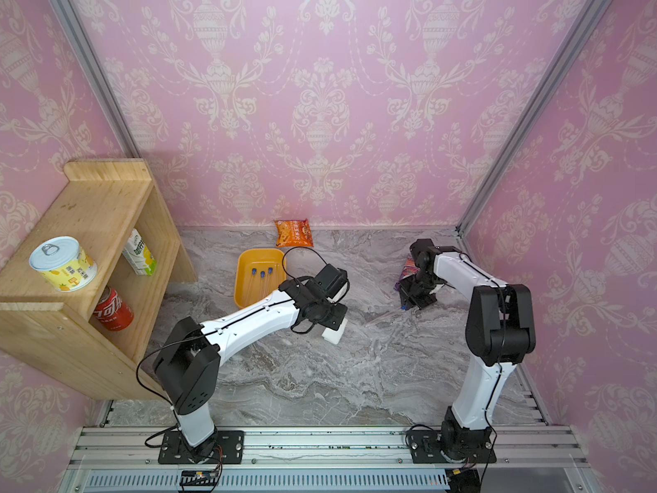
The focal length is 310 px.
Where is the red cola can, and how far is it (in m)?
(110, 310), 0.662 m
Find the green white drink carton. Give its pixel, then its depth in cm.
(143, 263), 79.0 cm
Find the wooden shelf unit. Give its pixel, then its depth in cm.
(79, 298), 53.1 cm
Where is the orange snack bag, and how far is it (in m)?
(297, 232), 1.166 m
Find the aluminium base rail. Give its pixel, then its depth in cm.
(379, 456), 74.4 cm
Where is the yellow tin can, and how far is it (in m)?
(79, 270), 0.527 m
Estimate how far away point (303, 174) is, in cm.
107.0
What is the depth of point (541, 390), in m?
0.868
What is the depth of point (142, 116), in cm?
91.5
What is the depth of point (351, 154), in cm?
101.1
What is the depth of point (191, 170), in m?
1.061
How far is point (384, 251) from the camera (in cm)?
116.2
